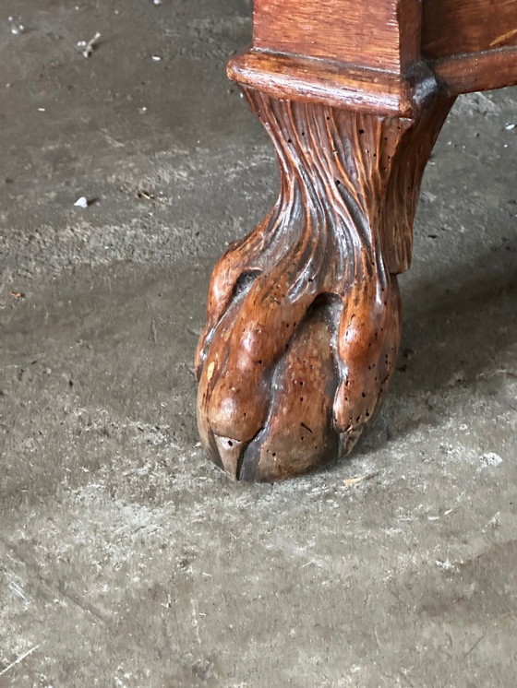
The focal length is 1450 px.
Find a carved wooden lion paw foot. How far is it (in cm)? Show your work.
Pixel: (310, 294)
Endpoints: (255, 480), (363, 114)
Apparent span = sqrt((363 - 255)^2 + (480 - 114)^2) = 382 px
Physical span: about 15.0 cm
Distance = focal length * physical span / apparent span = 1450 * 15.0 / 382 = 56.9 cm
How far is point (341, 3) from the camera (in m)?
0.521
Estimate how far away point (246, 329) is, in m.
0.566
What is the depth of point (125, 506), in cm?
58.4
